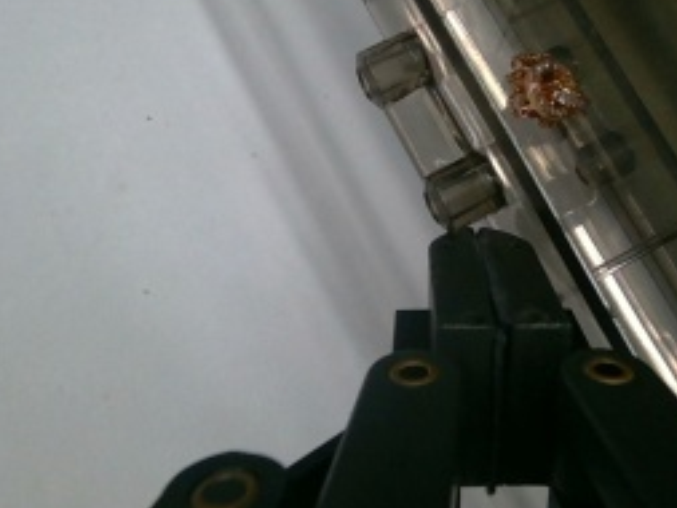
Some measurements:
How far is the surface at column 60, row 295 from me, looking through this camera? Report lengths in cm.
Approximately 15.4 cm.

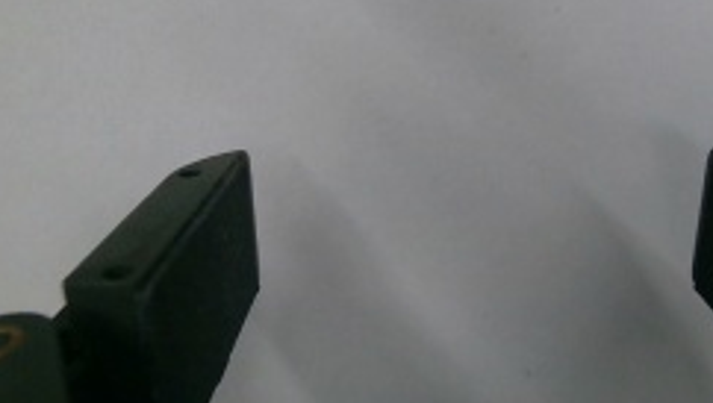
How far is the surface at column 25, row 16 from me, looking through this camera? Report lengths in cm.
Approximately 13.0 cm.

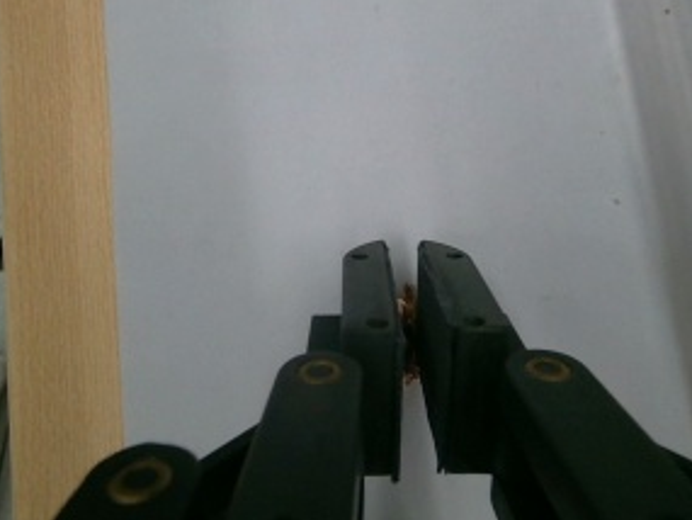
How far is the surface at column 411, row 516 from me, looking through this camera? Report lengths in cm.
Approximately 11.0 cm.

